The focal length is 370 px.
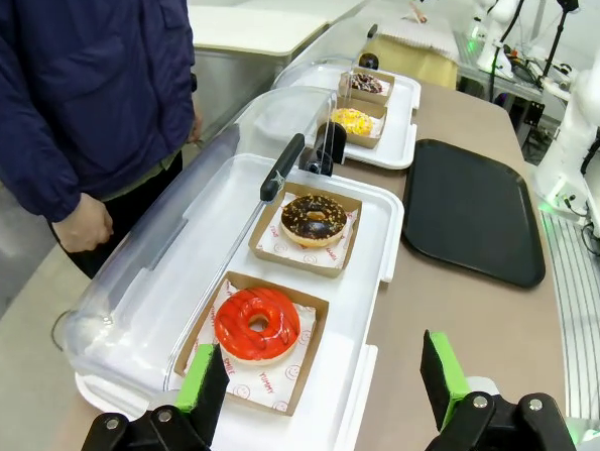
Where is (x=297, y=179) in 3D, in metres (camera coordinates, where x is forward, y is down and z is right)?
(0.598, -0.076, -0.003)

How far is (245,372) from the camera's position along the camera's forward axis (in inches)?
14.85

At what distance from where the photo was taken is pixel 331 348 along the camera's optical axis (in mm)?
408

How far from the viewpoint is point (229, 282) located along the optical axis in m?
0.435

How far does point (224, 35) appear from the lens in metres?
1.194

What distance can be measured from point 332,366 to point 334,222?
0.655 feet

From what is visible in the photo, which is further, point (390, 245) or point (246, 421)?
point (390, 245)

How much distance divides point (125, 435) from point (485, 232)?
2.023 ft

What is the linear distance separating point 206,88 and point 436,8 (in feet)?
6.029

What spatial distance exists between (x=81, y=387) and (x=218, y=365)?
30.1 centimetres

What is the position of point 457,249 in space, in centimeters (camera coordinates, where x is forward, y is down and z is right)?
(54.2, 3.7, 24.9)

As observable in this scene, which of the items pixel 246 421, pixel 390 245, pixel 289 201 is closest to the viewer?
pixel 246 421

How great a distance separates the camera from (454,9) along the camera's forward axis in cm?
230.8

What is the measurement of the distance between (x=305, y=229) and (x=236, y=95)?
2.415 metres

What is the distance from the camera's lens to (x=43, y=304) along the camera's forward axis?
4.168 ft

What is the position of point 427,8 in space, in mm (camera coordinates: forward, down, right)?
(2355, -1672, 978)

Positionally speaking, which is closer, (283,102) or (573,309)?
(283,102)

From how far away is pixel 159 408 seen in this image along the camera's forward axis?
9.3cm

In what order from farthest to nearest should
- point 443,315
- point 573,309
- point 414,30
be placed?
point 414,30 > point 573,309 > point 443,315

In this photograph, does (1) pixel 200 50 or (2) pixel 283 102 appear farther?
(1) pixel 200 50

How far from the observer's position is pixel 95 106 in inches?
18.87

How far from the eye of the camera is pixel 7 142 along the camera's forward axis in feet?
1.238

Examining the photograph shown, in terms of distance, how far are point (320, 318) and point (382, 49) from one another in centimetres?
164.7
